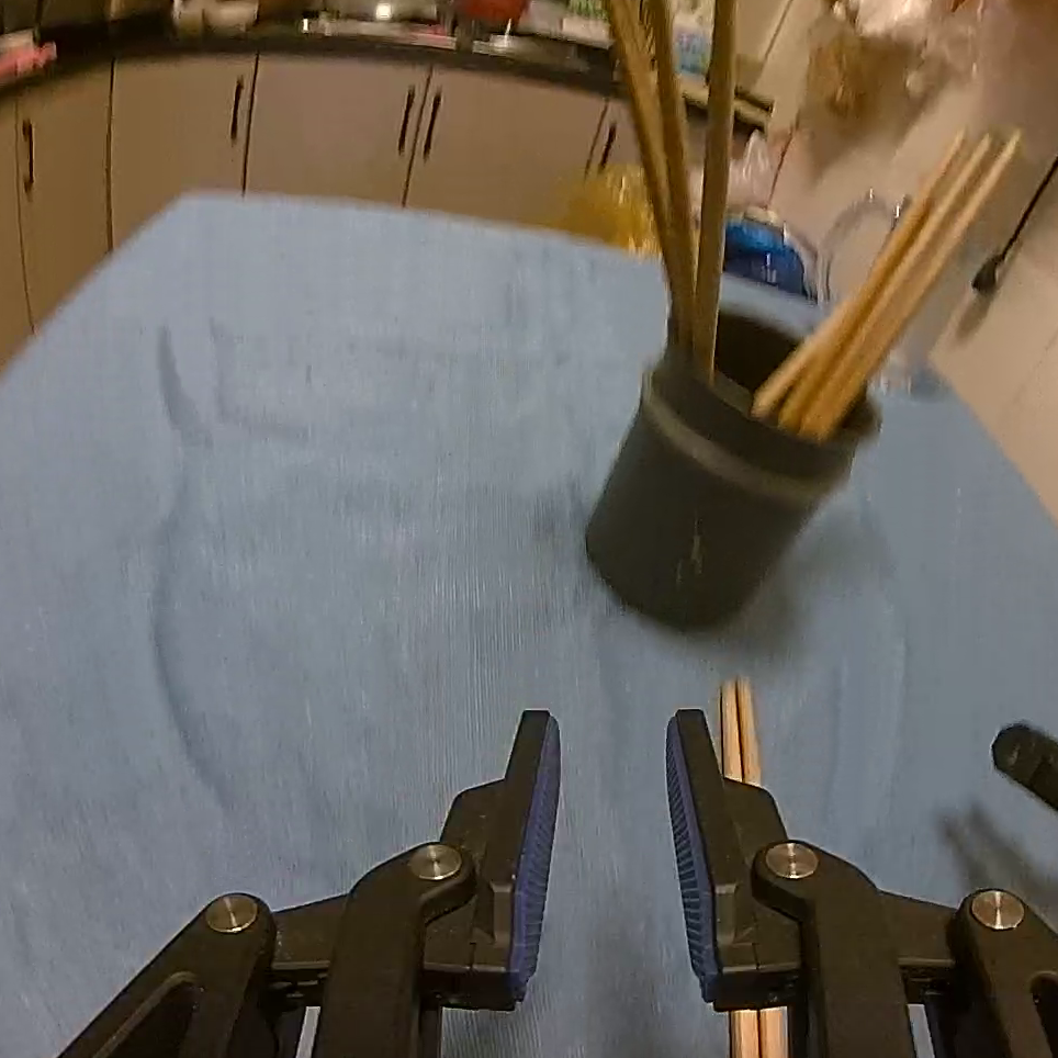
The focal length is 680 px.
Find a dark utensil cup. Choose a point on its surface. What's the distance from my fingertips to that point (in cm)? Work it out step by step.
Where the fingertips would meet: at (613, 733), depth ≈ 13.1 cm
Dark utensil cup: at (708, 492), depth ≈ 21.4 cm
Ahead = object depth - fingertip depth = 21.4 - 13.1 = 8.3 cm
Right of the fingertips ≈ 3.0 cm
Down from the fingertips ≈ -5.5 cm
Distance = sqrt(ahead^2 + right^2 + down^2) = sqrt(8.3^2 + 3.0^2 + (-5.5)^2) = 10.4 cm
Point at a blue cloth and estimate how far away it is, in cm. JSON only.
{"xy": [238, 581], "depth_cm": 20.6}
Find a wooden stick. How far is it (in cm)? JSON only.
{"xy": [708, 352], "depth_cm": 20.1}
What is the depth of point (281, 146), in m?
1.069
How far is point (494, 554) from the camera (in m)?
0.252
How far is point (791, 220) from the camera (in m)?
1.102
